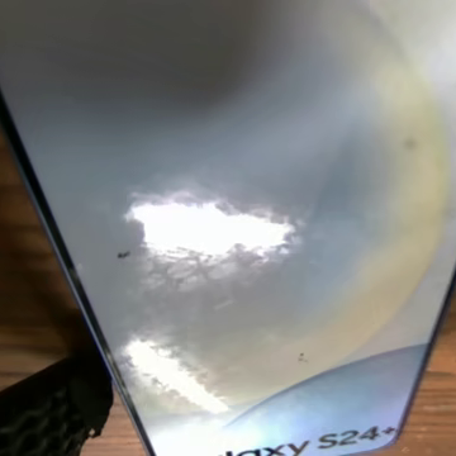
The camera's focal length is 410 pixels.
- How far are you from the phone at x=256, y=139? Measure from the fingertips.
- 56 mm
